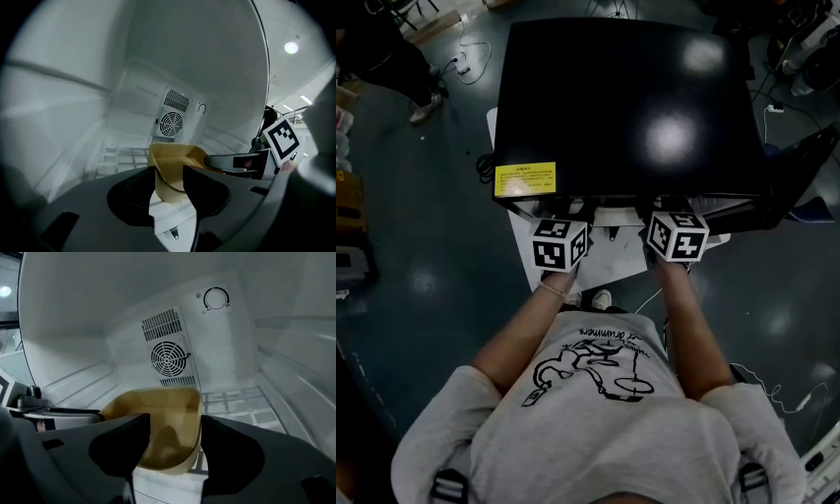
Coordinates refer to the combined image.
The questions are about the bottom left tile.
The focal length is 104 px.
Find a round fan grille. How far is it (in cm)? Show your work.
Location: (170, 358)
Opposite edges: (154, 347), (183, 371)
Size in pixels = √((183 - 154)² + (371 - 347)²) = 38 px
Real size ≈ 8.1 cm
Distance = focal length · real size / size in pixels = 104 · 8.1 / 38 = 22.2 cm
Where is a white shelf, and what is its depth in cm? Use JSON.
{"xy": [240, 402], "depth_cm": 15.7}
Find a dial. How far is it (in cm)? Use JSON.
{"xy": [214, 298], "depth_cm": 16.2}
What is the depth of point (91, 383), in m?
0.216
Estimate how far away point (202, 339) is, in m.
0.196
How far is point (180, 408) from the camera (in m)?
0.140
